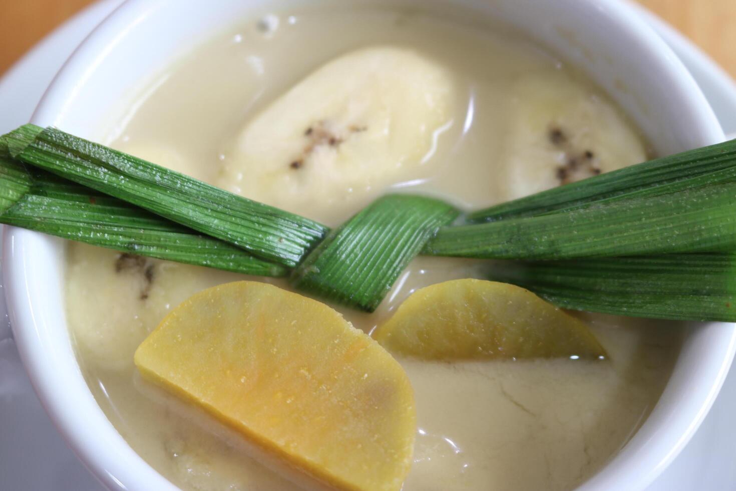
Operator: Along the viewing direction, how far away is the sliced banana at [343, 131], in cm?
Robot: 18.4 cm
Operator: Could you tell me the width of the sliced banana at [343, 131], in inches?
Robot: 0.9 in
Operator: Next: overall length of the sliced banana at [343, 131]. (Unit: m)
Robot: 0.044 m
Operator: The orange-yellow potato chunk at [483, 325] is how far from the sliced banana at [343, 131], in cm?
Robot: 4.5 cm
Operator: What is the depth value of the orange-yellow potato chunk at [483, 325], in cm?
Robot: 16.2 cm
